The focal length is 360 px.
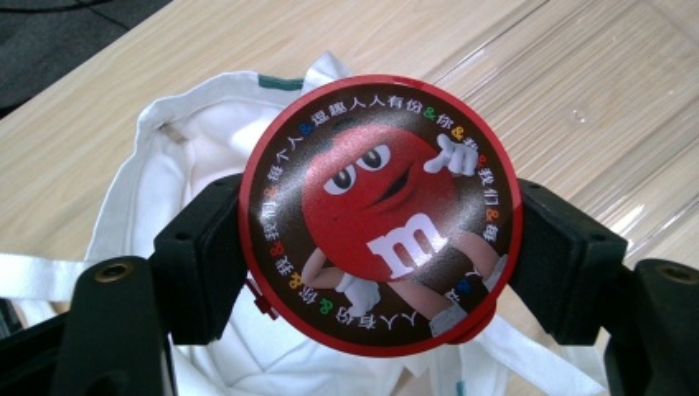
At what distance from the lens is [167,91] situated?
34.1 cm

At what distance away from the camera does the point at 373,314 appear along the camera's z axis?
82mm

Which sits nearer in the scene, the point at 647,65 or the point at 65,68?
the point at 647,65

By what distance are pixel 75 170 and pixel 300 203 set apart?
0.350 meters

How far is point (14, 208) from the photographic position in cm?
32.9

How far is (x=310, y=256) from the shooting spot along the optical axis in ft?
0.273

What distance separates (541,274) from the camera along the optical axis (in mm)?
83

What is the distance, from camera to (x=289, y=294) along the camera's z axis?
0.082m

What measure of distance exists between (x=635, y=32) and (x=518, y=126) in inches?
5.52

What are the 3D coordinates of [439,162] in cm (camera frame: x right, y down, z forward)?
(2.1, -0.9, 8.6)

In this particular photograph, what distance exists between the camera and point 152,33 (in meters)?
0.355

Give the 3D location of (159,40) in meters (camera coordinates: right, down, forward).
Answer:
(-0.190, -0.157, 0.353)

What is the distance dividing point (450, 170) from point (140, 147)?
23.0 centimetres

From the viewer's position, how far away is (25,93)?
1.116m

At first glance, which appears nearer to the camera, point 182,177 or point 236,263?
point 236,263

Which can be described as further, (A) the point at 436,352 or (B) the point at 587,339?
(A) the point at 436,352

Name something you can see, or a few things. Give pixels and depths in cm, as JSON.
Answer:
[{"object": "round red candy tub", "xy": [379, 215], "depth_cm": 8.4}]

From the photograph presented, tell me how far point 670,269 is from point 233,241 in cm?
9.1
